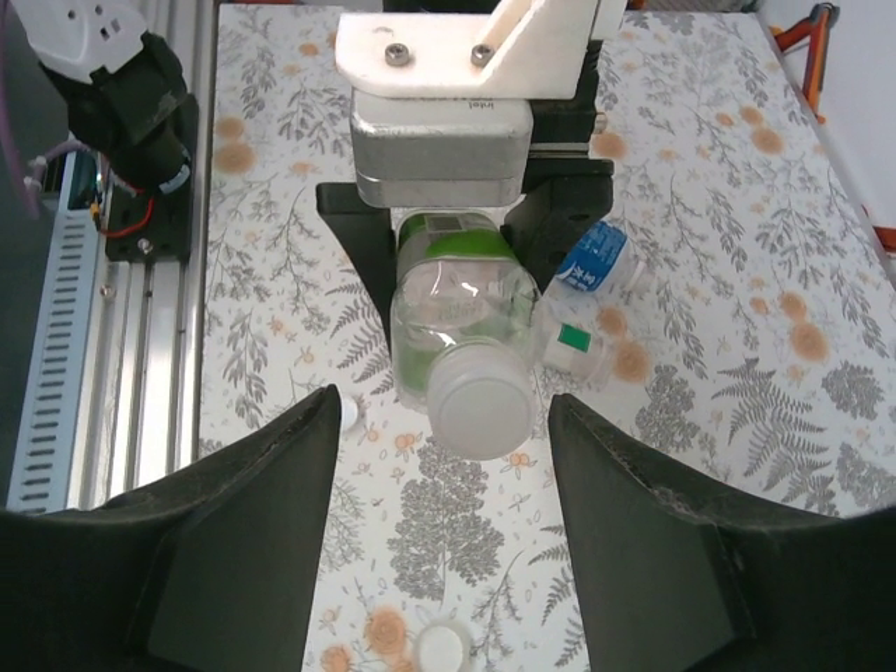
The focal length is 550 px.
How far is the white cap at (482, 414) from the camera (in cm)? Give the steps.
True size ≈ 3.5 cm
Opposite edges: (469, 345), (491, 458)
Apparent size = √((491 − 469)² + (458 − 345)²) = 115 px
Depth = focal length × true size ÷ apparent size = 550 × 3.5 ÷ 115 = 16.7 cm
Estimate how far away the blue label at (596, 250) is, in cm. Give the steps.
True size ≈ 6.3 cm
Opposite edges: (573, 286), (613, 227)
Apparent size = √((613 − 573)² + (286 − 227)²) = 71 px
Depth = focal length × true size ÷ apparent size = 550 × 6.3 ÷ 71 = 48.8 cm
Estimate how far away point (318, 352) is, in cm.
48.2
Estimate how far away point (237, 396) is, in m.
0.458
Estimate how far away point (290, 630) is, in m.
0.103
